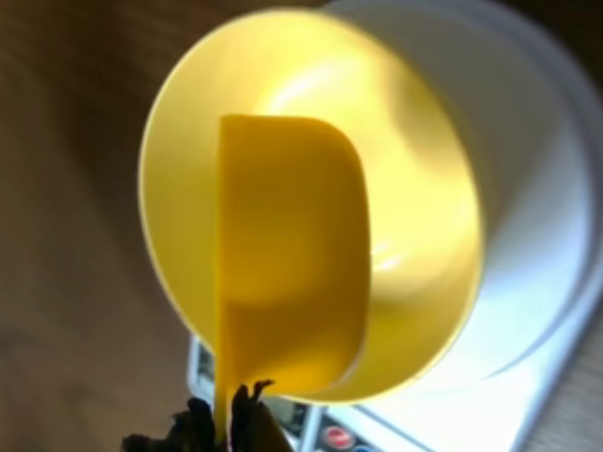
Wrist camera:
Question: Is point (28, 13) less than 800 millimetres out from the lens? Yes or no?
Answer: Yes

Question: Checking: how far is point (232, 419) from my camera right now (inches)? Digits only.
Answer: 3

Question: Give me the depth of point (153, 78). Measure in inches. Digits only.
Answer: 12

